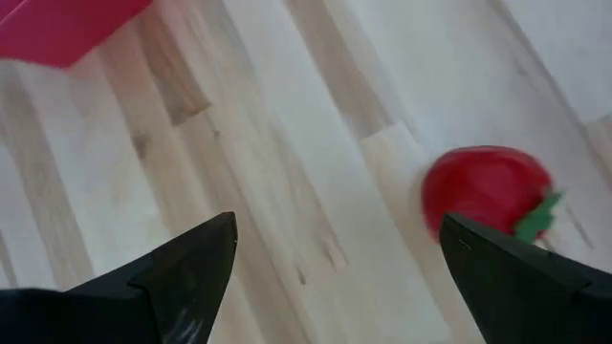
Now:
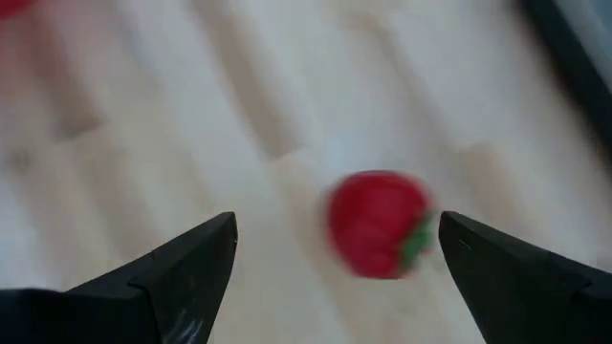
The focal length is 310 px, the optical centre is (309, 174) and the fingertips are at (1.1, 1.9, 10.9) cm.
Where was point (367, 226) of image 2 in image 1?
[472, 207]
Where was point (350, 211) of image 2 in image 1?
[450, 190]
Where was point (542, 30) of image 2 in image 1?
out of view
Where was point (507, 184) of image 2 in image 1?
out of view
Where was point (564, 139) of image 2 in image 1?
out of view
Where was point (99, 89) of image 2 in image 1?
[204, 74]
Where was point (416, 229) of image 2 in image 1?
[536, 210]
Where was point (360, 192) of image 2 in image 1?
[462, 169]
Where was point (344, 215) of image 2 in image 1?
[444, 195]
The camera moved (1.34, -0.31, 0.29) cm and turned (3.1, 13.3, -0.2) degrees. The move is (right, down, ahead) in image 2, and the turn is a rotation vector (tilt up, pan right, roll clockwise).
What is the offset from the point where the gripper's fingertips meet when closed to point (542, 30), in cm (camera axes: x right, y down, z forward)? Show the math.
Same point in image 1: out of view, so can't triangulate
Depth by eye ≈ 23.2 cm
Right of the camera ≈ 17.7 cm
Down from the camera ≈ -11.0 cm
Offset = (right, down, depth) − fingertips = (17.7, -11.0, 23.2) − (1.1, 1.9, 10.9) = (16.6, -12.9, 12.3) cm
Is that point where the fingertips would close? no
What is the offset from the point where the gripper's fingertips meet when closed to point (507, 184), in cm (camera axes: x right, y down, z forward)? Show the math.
Same point in image 1: out of view, so can't triangulate
Depth by eye ≈ 22.8 cm
Right of the camera = (x − centre x) × depth ÷ focal length = (507 − 309) × 22.8 ÷ 310 = 14.6 cm
Down from the camera = (y − centre y) × depth ÷ focal length = (184 − 174) × 22.8 ÷ 310 = 0.7 cm
Offset = (right, down, depth) − fingertips = (14.6, 0.7, 22.8) − (1.1, 1.9, 10.9) = (13.5, -1.2, 11.9) cm
Is that point where the fingertips would close? no
